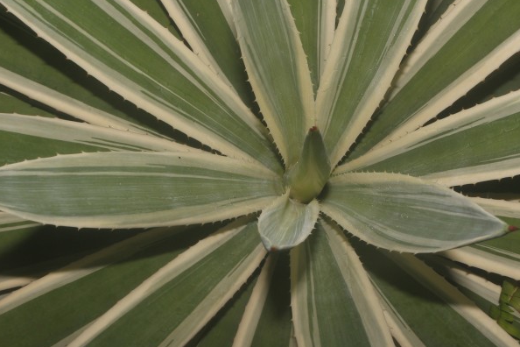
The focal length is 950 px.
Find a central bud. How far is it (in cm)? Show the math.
Location: (308, 169)
Endpoints: (301, 201), (319, 130)
Apparent span = sqrt((319 - 301)^2 + (201 - 130)^2) = 73 px
Real span ≈ 5.8 cm
Depth = focal length * real span / apparent span = 950 * 5.8 / 73 = 75.5 cm
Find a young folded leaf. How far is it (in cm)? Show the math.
Location: (407, 212)
Endpoints: (323, 197), (506, 230)
Apparent span = sqrt((506 - 323)^2 + (230 - 197)^2) = 186 px
Real span ≈ 13.9 cm
Depth = focal length * real span / apparent span = 950 * 13.9 / 186 = 71.0 cm
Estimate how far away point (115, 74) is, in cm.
81.6
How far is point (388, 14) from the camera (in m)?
0.804
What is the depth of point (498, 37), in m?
0.827
